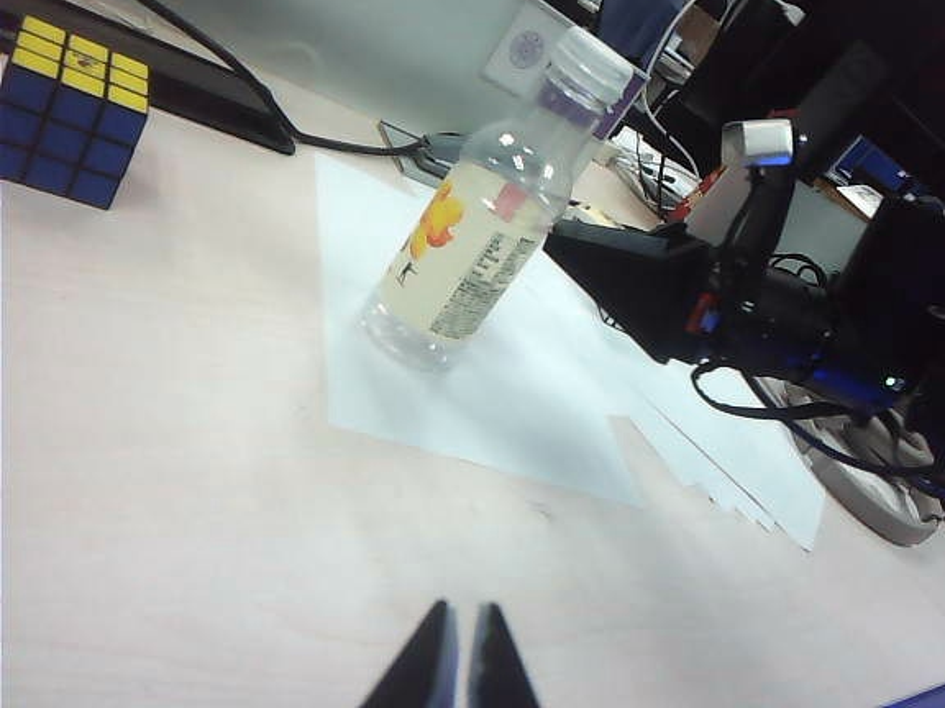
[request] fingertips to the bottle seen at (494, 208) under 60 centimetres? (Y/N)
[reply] Y
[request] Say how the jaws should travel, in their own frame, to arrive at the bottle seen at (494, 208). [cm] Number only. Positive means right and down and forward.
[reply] (-1.6, 5.7, 29.6)
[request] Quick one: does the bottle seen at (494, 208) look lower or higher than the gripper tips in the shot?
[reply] higher
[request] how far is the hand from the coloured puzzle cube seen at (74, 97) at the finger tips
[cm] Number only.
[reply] 34.1
